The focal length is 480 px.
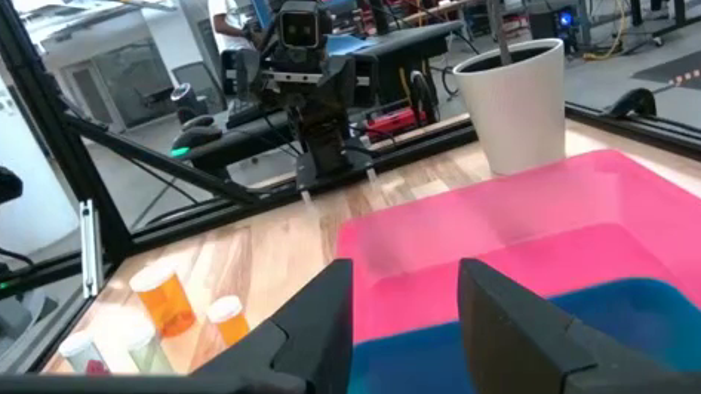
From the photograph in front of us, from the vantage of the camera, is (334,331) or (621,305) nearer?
(334,331)

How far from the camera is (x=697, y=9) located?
15.312 feet

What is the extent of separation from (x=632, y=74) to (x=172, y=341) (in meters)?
4.204

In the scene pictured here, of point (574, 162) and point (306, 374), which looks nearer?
point (306, 374)

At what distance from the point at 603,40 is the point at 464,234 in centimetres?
517.8

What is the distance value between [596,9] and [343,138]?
508.5 centimetres

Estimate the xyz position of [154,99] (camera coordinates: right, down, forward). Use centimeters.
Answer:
(-197.3, -97.8, 483.4)

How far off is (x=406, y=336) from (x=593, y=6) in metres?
5.574

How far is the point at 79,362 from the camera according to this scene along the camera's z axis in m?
0.428

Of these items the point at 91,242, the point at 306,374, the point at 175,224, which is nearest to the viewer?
the point at 306,374

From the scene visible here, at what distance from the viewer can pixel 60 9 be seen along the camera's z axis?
14.515ft

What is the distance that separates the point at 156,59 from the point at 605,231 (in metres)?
5.063

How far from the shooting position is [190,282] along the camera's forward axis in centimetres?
66.1

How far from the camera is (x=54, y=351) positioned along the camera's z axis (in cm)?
58.1

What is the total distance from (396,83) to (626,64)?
348.7 centimetres

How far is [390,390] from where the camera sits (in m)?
0.296

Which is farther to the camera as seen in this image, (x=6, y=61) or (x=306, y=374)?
(x=6, y=61)

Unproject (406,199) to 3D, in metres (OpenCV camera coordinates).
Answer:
(0.083, 0.004, 0.707)

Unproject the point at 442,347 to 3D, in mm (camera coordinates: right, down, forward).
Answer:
(55, 90, 286)

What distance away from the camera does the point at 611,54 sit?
444.1 cm

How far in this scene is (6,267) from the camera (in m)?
0.885

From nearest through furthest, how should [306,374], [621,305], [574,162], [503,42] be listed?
[306,374] < [621,305] < [574,162] < [503,42]

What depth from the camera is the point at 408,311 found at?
41.7 cm
